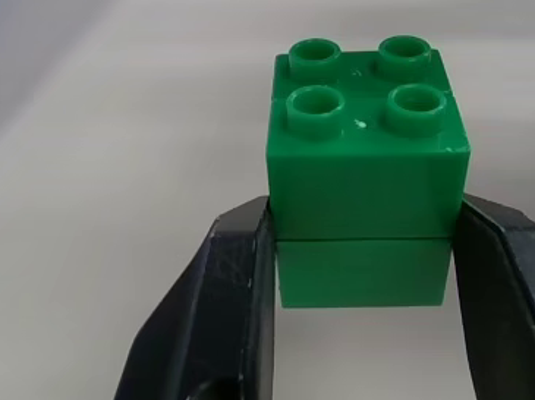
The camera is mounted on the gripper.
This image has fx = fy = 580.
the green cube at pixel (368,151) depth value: 0.09 metres
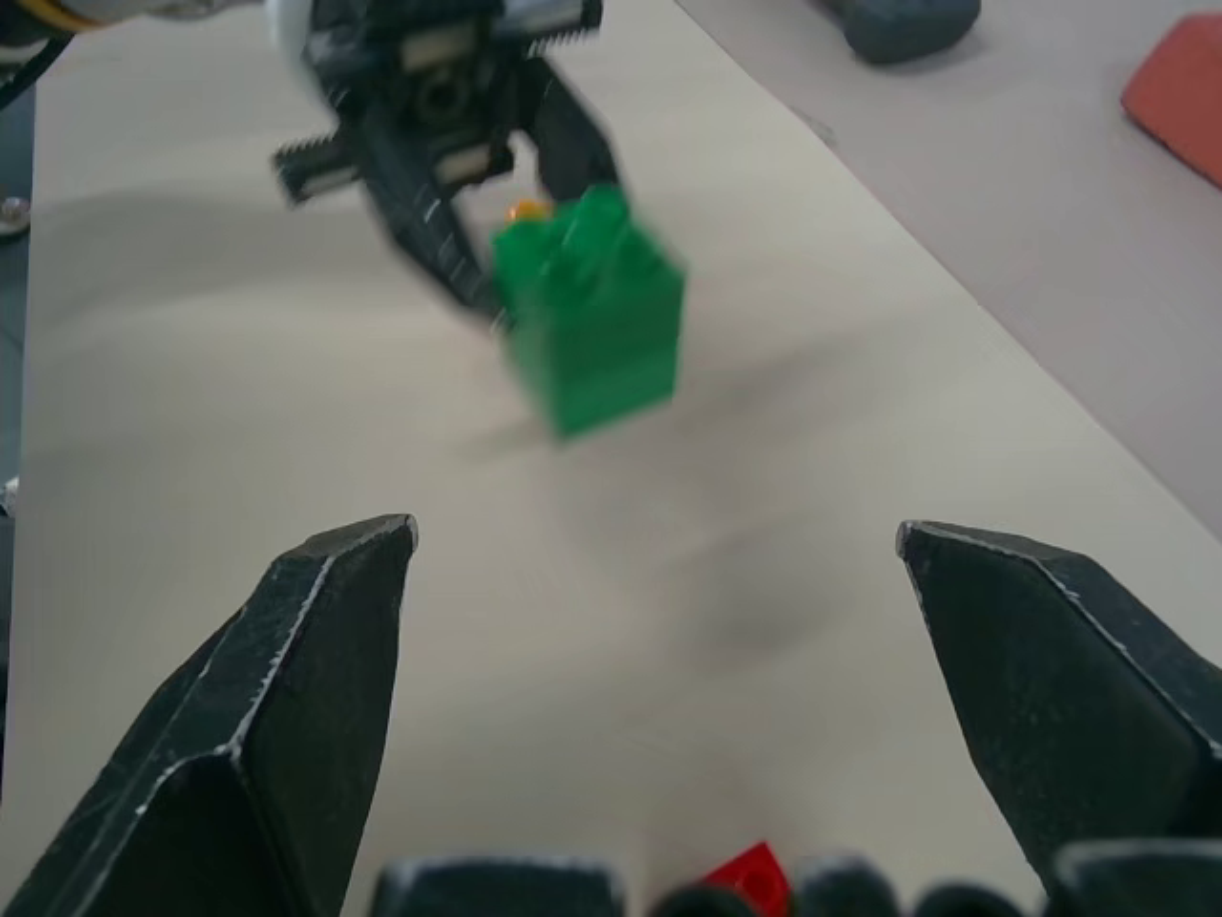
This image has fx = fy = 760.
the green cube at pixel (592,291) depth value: 0.18 metres
